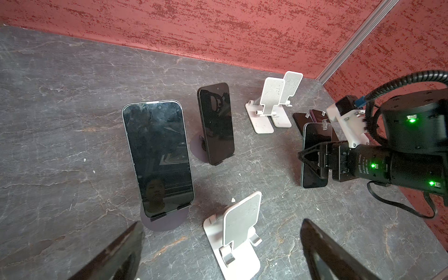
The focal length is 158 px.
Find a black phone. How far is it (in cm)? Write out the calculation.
Pixel: (158, 157)
Opposite edges: (150, 101), (170, 211)
Apparent size = √((170 − 150)² + (211 − 101)²) = 112 px
True size ≈ 14.5 cm
Distance = focal length × true size / apparent size = 158 × 14.5 / 112 = 20.5 cm
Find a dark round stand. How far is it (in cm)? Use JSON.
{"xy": [164, 223], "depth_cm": 27.2}
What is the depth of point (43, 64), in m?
0.367
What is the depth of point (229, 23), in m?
0.525
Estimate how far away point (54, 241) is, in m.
0.221
